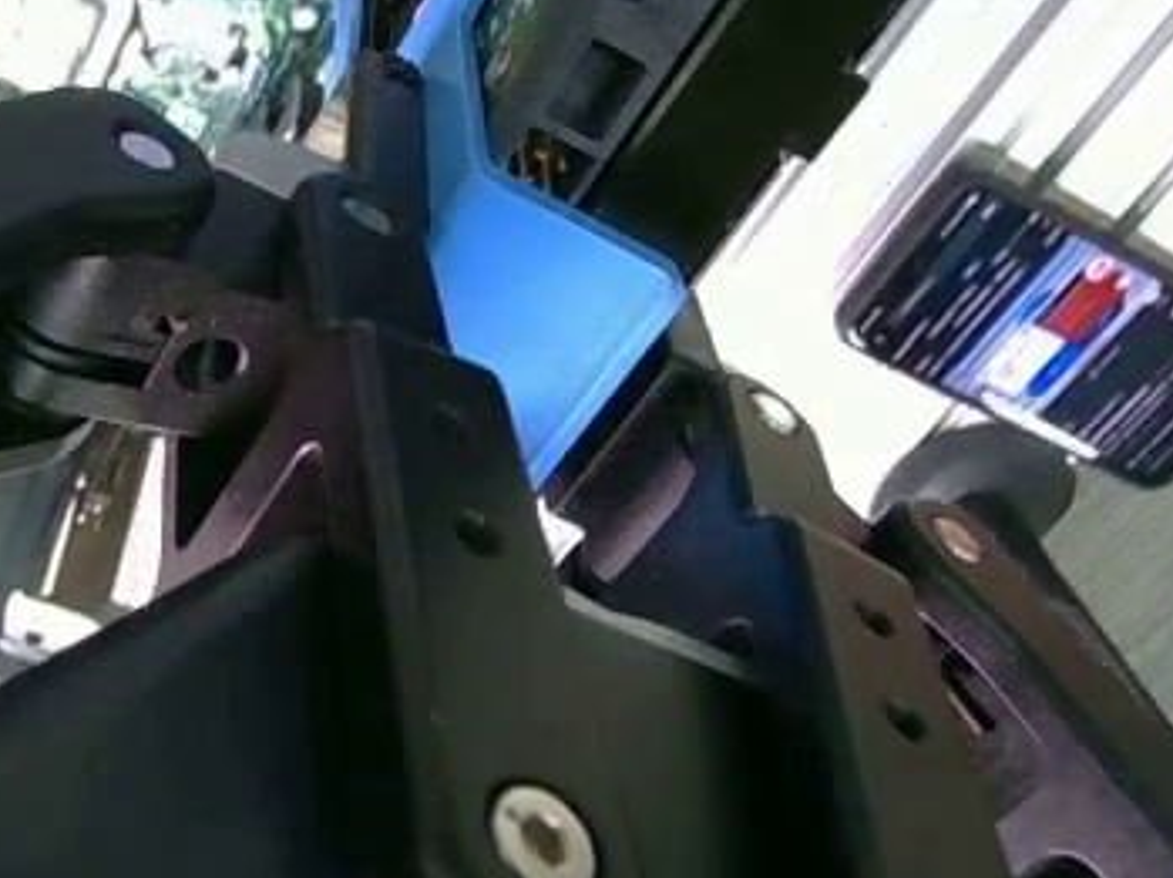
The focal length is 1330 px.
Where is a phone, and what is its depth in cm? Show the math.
Pixel: (996, 297)
Edges: (1016, 425), (1116, 243)
Size in the image = √((1116 − 1016)² + (425 − 243)²) = 208 px
Physical size ≈ 8.0 cm
Distance = focal length × physical size ÷ size in the image = 1330 × 8.0 ÷ 208 = 51.2 cm
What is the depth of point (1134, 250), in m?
0.472
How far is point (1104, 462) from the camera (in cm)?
51.6
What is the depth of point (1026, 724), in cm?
10.4
